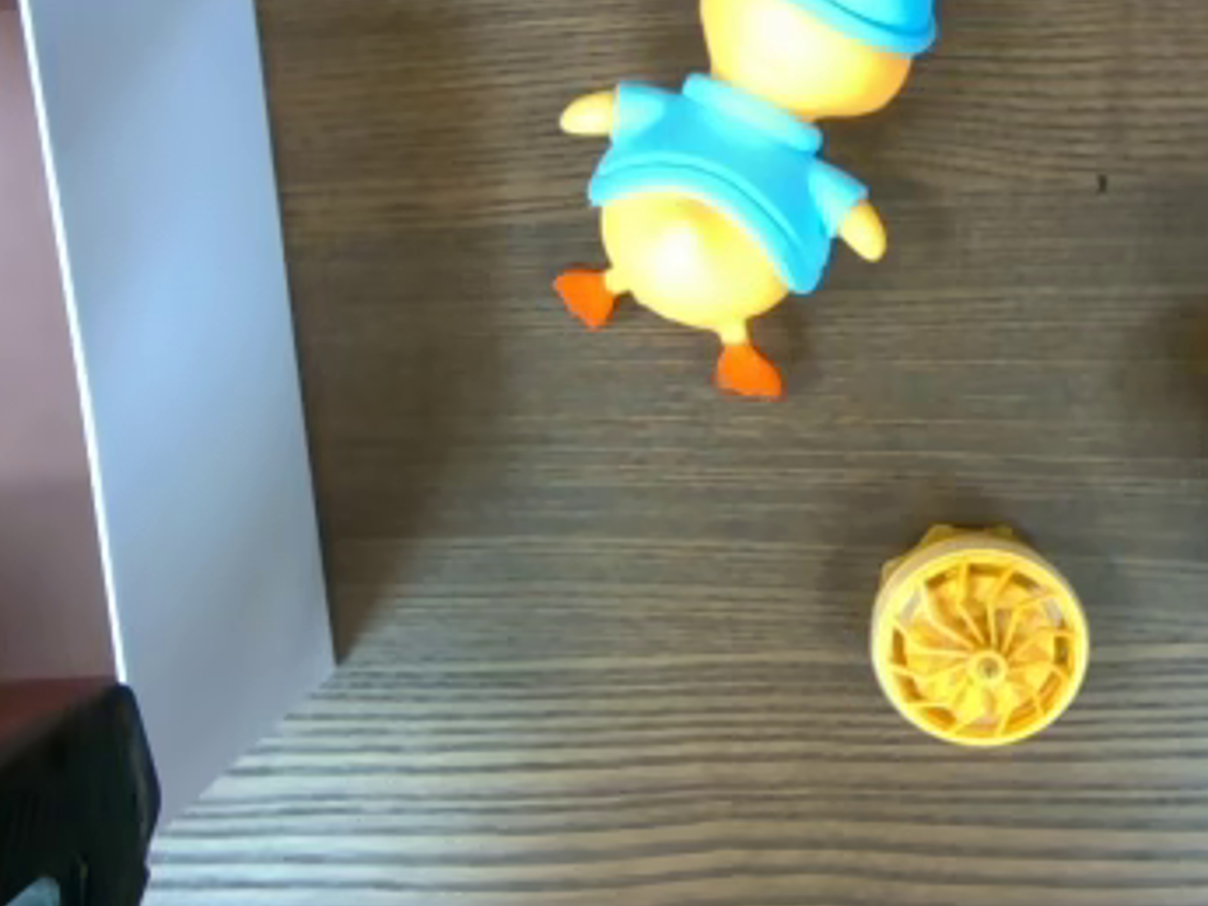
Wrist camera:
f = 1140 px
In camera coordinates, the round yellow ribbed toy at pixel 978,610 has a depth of 27.0cm.
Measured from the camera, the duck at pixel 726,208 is 24.2cm away.
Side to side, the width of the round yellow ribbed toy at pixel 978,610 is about 5.0cm.
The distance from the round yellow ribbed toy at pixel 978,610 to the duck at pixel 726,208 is 11.4cm.
